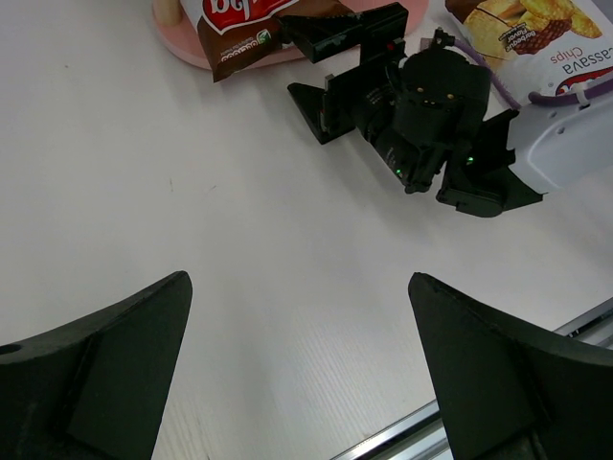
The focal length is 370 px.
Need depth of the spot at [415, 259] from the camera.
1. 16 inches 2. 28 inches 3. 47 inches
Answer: 1
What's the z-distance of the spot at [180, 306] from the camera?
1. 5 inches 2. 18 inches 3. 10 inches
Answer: 1
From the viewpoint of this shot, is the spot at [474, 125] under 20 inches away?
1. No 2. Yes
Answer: 2
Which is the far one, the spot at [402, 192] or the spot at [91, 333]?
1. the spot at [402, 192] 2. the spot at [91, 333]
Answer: 1
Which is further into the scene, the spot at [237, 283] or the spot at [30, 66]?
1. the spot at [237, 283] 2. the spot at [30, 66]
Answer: 2
